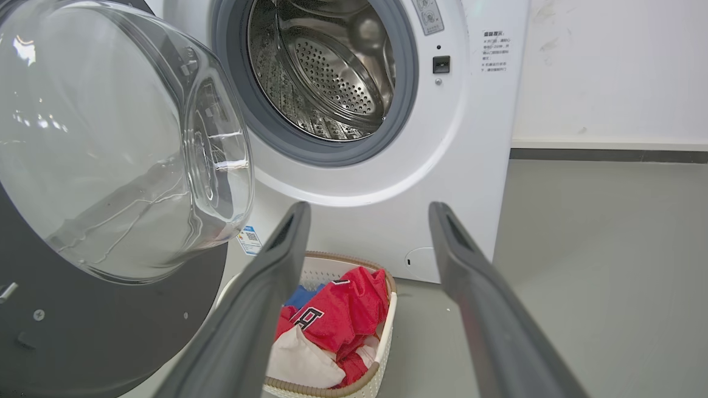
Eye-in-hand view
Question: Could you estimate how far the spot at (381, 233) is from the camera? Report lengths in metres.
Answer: 0.601

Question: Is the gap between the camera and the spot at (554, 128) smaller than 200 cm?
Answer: Yes.

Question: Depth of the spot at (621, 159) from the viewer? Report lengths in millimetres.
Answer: 915

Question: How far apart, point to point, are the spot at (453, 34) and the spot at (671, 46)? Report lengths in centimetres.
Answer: 81.5

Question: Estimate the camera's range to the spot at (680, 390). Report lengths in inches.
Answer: 17.3

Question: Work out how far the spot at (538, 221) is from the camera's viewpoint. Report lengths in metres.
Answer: 0.786

